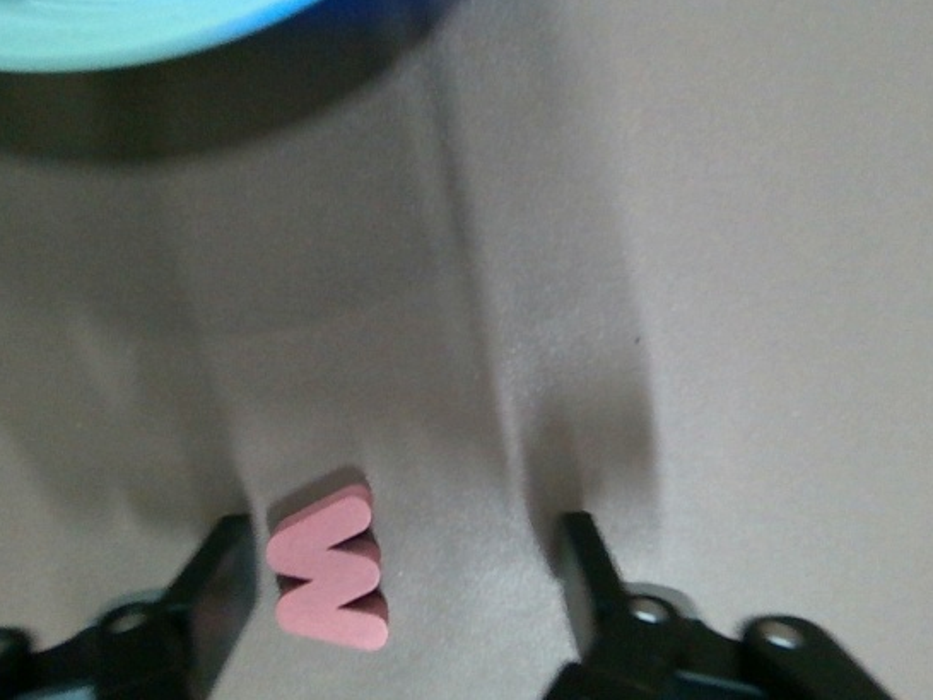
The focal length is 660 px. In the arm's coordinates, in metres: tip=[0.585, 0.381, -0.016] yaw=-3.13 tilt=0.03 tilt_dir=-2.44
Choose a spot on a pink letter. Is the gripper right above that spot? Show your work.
Pink letter: pixel (330, 572)
Where the gripper would land: (407, 533)
Offset right in the picture ≈ -0.016 m
Offset up in the picture ≈ 0.000 m
Picture right, in the arm's axes = (cos(yaw), sin(yaw)) = (cos(-3.13), sin(-3.13)) = (-1.000, -0.012)
Picture up, in the arm's axes = (-sin(yaw), cos(yaw)) = (0.012, -1.000)
Move = offset right × picture right + offset up × picture up = -0.016 × (-1.000, -0.012) + 0.000 × (0.012, -1.000) = (0.016, 0.000) m
New position = tip + move = (0.585, 0.381) + (0.016, 0.000) = (0.601, 0.381) m
Distance to move = √(0.016² + 0.000²) = 0.016 m
Lined up (within 0.02 m)? 0.016 < 0.02, so yes
